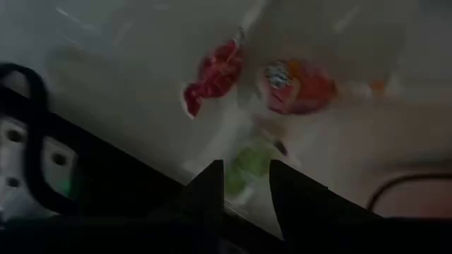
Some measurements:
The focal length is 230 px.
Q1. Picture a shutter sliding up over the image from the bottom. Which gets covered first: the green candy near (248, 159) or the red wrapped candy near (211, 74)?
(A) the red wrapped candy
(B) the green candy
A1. B

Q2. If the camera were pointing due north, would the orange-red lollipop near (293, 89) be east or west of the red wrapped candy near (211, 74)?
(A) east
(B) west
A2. A

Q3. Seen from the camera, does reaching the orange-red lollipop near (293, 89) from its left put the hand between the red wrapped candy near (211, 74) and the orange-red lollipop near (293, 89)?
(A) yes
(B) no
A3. A

